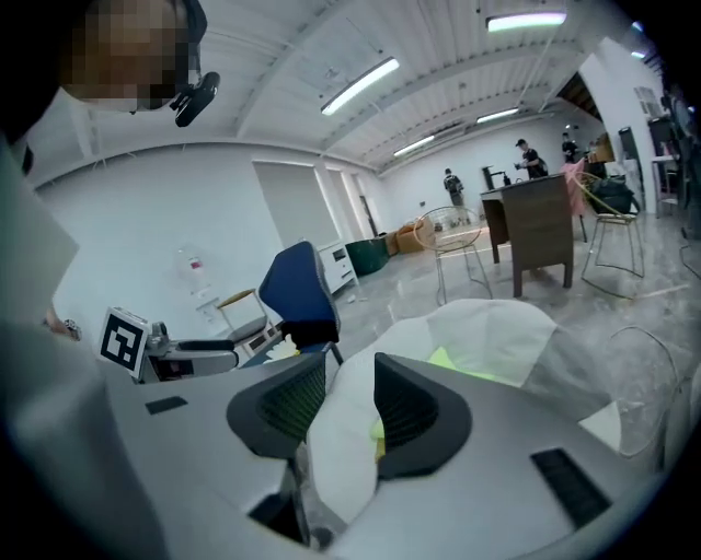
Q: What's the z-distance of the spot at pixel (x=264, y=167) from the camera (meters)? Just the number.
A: 2.219
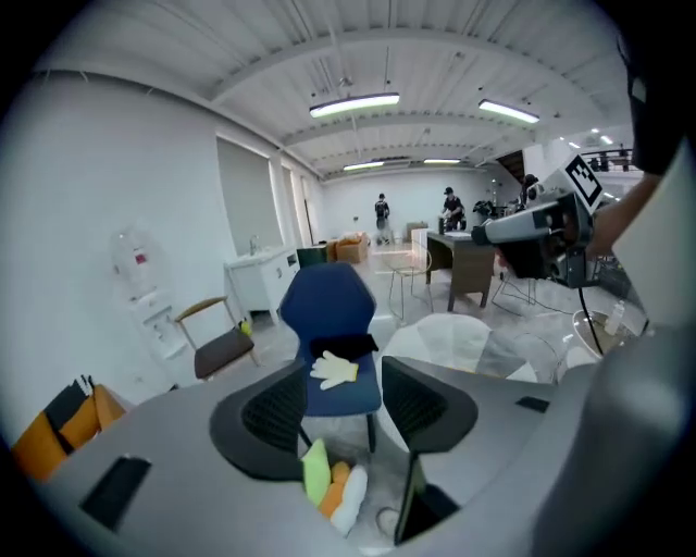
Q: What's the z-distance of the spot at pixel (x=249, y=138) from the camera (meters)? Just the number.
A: 1.938
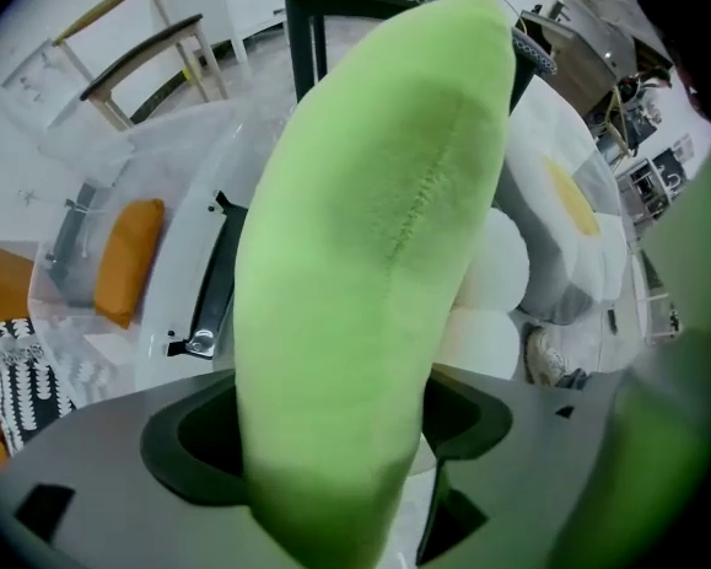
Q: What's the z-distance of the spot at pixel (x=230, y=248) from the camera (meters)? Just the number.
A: 0.160
